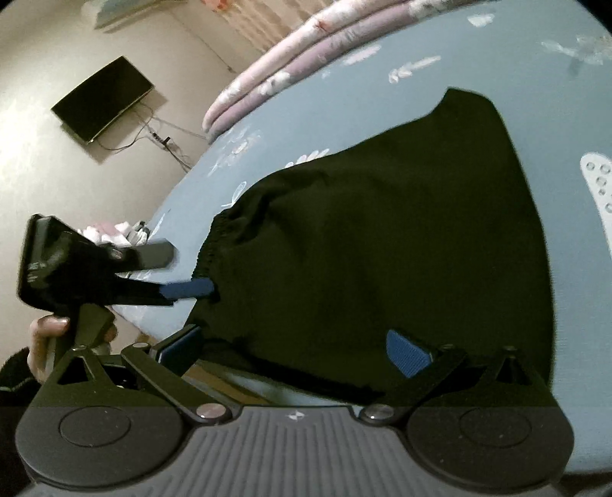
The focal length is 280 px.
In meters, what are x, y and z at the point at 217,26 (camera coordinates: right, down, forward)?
(-0.816, -2.402, 2.096)

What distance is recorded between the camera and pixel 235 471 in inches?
1.48

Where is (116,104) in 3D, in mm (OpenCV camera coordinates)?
(-1296, -1126, 1513)

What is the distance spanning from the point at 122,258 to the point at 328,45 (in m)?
1.120

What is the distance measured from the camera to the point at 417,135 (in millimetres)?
221

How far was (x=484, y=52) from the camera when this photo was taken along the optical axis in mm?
270

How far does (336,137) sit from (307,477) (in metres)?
0.422

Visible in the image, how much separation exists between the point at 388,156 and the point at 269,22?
2840 mm

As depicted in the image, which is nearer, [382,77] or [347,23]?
[382,77]

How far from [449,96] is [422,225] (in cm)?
16.3

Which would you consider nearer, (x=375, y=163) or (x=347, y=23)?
(x=375, y=163)

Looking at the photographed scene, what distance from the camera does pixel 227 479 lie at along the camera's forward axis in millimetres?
36

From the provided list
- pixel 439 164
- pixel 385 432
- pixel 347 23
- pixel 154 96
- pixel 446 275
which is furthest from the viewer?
pixel 154 96

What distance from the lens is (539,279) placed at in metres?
0.106

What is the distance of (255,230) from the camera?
0.284 m

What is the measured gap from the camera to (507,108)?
0.628 feet

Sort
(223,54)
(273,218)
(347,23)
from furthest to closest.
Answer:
(223,54) → (347,23) → (273,218)

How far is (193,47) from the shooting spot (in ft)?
6.710

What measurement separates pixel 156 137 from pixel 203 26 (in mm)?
1460

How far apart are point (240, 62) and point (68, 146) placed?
75.27 inches

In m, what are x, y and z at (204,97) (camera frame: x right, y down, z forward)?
(-0.823, -1.455, 2.148)

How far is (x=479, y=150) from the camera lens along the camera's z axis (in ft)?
0.557

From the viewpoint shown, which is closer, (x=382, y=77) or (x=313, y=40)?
(x=382, y=77)
